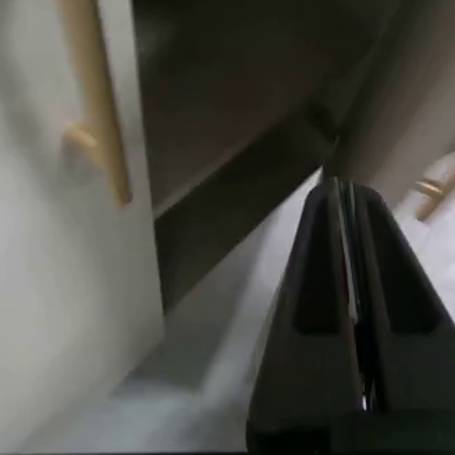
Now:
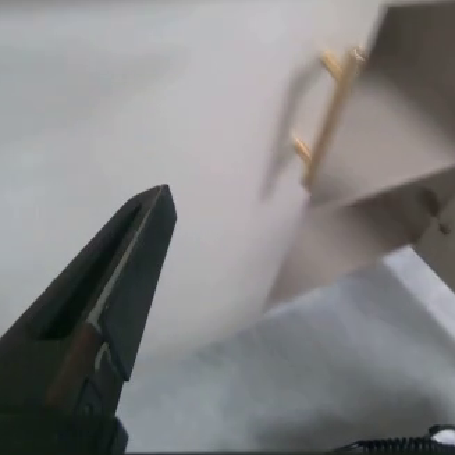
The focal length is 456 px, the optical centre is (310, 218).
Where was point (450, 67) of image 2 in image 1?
out of view
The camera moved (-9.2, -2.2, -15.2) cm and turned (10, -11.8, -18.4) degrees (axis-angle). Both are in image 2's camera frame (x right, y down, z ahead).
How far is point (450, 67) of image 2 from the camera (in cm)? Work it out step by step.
In image 1: out of view, so can't triangulate
Depth by eye ≈ 78.3 cm
